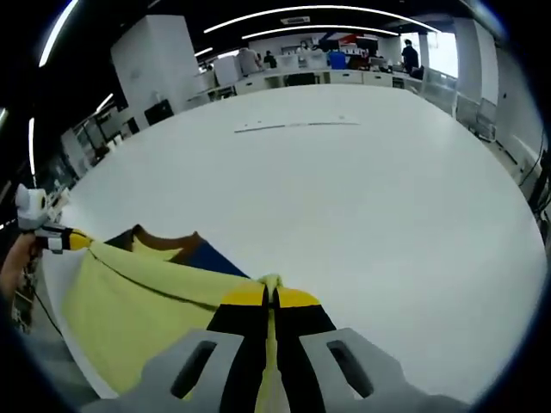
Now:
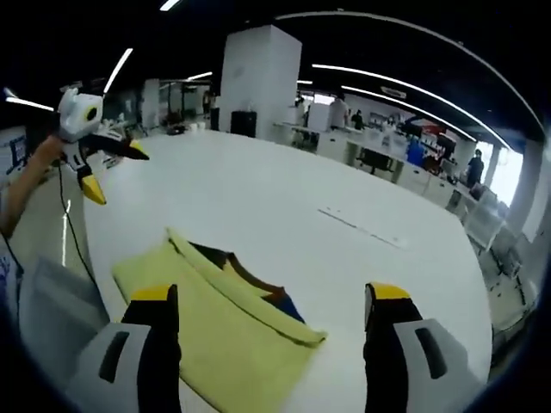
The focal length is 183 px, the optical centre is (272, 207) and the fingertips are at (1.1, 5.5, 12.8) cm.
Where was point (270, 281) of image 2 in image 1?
[180, 234]
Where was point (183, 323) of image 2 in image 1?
[106, 335]
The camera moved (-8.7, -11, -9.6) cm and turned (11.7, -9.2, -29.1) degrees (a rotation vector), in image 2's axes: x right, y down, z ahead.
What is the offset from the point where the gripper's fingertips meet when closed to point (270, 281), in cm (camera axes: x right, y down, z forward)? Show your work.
Match in image 1: (180, 234)
Lens distortion: too large to triangulate
Depth by eye ~ 30.6 cm
Right of the camera ~ -0.3 cm
Down from the camera ~ 13.3 cm
Offset = (right, down, depth) - fingertips = (-0.3, 13.3, 30.6) - (1.1, 5.5, 12.8) = (-1.4, 7.8, 17.8) cm
If I closed now, would that point be between the fingertips? no
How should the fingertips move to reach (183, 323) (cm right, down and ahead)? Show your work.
Match in image 1: (106, 335)
Lens distortion: too large to triangulate
Depth by eye ~ 20.5 cm
Right of the camera ~ -13.0 cm
Down from the camera ~ 17.0 cm
Offset = (right, down, depth) - fingertips = (-13.0, 17.0, 20.5) - (1.1, 5.5, 12.8) = (-14.1, 11.5, 7.7) cm
If I closed now, would that point be between the fingertips? no
